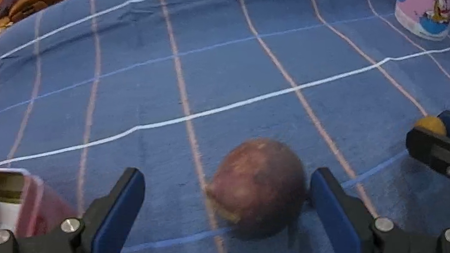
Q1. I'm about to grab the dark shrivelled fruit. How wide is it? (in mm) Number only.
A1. 45

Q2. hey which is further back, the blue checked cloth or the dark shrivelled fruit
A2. blue checked cloth

